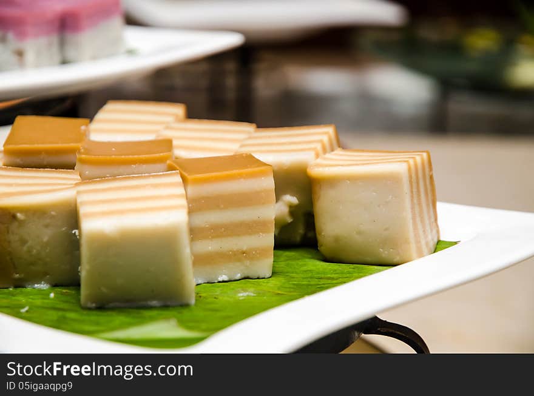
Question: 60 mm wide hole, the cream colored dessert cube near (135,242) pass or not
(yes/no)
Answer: yes

